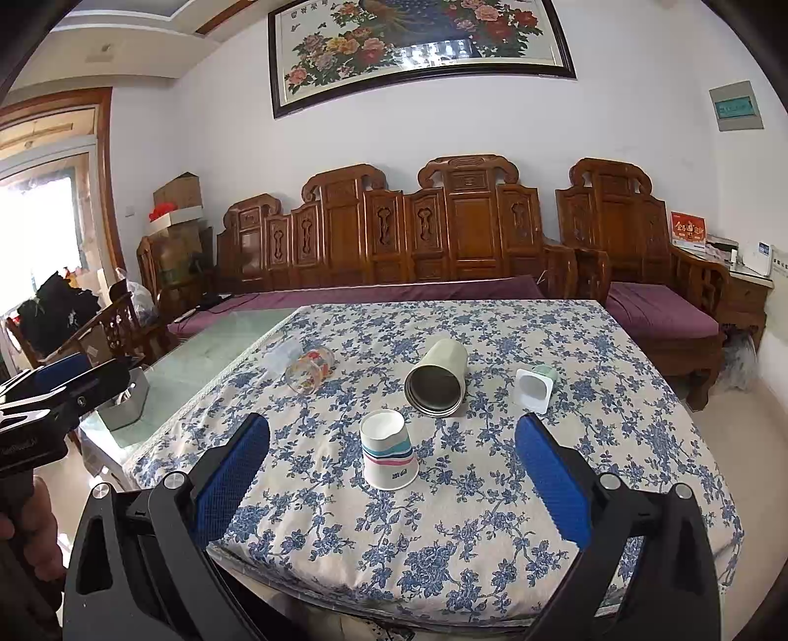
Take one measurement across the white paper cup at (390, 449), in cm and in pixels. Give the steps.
Actual size ≈ 5.8 cm
Edge pixels: (362, 452), (412, 448)
Apparent size = √((412 - 362)² + (452 - 448)²) = 50 px
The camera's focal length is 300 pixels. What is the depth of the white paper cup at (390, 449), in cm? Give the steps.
Distance = focal length · actual size / apparent size = 300 · 5.8 / 50 = 34.8 cm
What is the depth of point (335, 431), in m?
0.448
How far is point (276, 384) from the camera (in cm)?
59.3
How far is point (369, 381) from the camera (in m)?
0.570
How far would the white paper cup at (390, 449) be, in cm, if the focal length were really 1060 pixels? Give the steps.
Distance = focal length · actual size / apparent size = 1060 · 5.8 / 50 = 123.0 cm
